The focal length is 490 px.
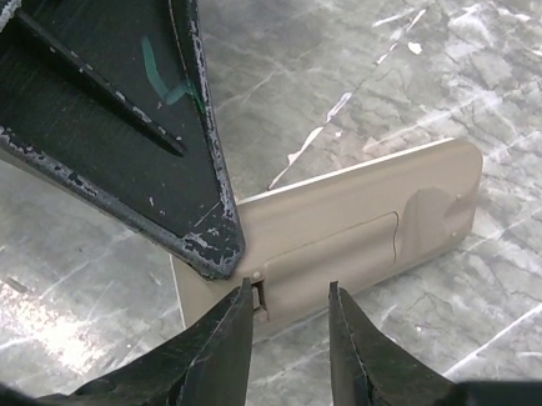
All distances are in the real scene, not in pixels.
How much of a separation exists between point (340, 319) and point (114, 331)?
118mm

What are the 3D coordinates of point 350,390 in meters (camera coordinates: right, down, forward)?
(0.014, 0.033, 0.083)

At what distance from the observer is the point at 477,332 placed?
0.216 meters

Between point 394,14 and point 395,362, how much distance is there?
0.203 metres

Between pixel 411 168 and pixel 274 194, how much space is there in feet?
0.190

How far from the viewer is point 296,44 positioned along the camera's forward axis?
235 millimetres

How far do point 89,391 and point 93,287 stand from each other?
0.135 m

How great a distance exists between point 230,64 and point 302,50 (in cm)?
3.5

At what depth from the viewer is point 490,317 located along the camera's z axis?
0.715 ft

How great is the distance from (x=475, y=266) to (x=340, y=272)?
0.091m

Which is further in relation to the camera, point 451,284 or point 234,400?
point 451,284

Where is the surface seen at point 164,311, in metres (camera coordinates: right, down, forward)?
(-0.044, 0.045, 0.203)

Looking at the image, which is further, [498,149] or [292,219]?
[498,149]

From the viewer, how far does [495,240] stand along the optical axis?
0.226 meters

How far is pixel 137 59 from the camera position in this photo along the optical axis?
0.416 ft

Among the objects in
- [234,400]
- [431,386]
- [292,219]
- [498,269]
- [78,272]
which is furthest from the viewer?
[498,269]

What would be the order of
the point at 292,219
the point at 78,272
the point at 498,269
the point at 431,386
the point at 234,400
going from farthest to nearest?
the point at 498,269 > the point at 78,272 > the point at 292,219 > the point at 234,400 > the point at 431,386

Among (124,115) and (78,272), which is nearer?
(124,115)

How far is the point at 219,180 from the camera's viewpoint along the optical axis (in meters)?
0.142

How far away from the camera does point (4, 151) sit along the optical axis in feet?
0.346

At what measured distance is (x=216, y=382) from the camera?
3.80 inches

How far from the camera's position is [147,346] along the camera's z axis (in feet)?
0.653

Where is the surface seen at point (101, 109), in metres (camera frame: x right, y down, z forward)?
(-0.041, -0.022, 0.123)
